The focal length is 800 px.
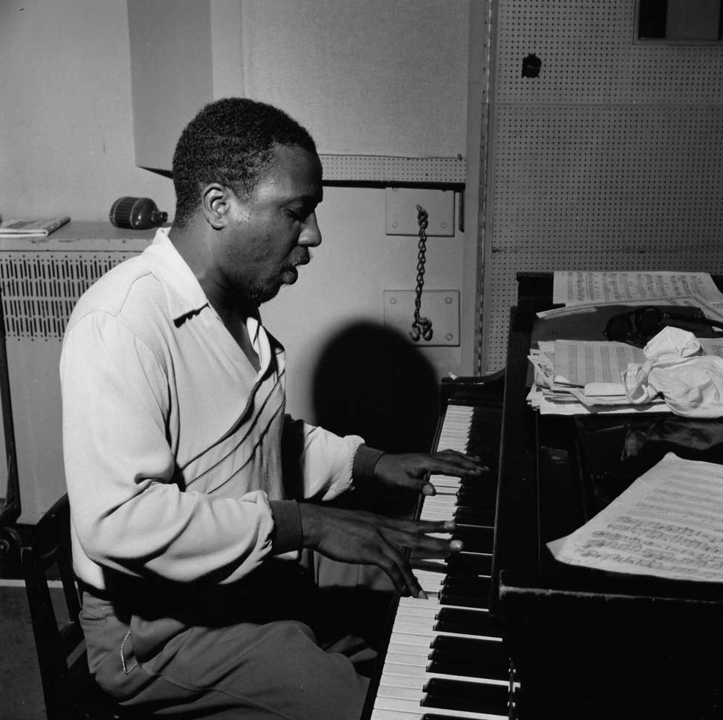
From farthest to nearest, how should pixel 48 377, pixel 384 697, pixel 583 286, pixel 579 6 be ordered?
pixel 48 377 → pixel 579 6 → pixel 583 286 → pixel 384 697

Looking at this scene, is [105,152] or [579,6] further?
[105,152]

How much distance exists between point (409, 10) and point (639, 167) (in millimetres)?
889

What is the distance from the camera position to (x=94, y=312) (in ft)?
3.93

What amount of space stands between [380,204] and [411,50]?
55cm

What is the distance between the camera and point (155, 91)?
2.85m

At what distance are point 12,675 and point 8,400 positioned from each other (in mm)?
1026

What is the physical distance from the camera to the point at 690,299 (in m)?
1.70

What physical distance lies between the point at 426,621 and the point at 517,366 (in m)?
0.55

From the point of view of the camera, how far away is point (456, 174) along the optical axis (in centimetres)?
267

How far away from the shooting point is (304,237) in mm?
1422

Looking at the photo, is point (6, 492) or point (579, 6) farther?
point (6, 492)

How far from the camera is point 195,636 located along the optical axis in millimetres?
1288

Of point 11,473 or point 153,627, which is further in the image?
point 11,473

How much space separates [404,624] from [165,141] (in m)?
2.19

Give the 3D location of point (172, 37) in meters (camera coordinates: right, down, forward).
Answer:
(-0.66, -1.12, 2.77)

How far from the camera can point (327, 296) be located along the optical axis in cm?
299

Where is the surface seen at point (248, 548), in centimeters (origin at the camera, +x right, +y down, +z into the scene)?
(-17, 28, 119)

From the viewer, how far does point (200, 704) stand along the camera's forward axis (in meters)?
1.27

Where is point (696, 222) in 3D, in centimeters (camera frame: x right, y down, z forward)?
(107, -44, 254)

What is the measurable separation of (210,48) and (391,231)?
0.88 m

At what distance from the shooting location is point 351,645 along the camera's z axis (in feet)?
4.94

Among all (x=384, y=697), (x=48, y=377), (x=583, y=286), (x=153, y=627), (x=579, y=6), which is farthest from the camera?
(x=48, y=377)
